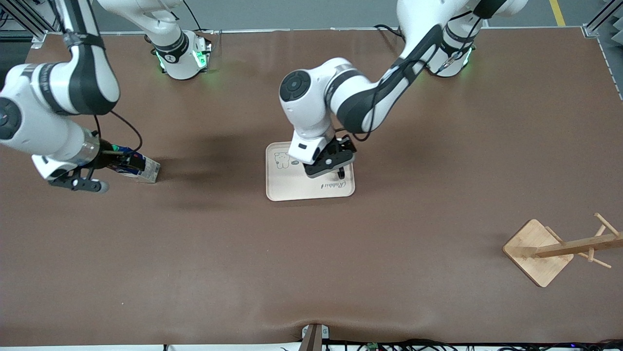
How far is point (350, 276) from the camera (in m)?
1.01
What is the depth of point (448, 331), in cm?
94.9
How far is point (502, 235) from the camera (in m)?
1.04
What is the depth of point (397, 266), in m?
1.01
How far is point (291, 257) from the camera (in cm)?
103.4
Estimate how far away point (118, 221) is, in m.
1.09
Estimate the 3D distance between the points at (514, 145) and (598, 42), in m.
0.65
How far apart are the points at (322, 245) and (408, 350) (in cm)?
39.0
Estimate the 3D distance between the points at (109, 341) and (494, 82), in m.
1.60
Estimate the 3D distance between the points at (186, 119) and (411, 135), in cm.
85.1
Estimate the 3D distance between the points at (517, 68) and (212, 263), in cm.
136.5
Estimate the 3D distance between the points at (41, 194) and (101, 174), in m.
0.21
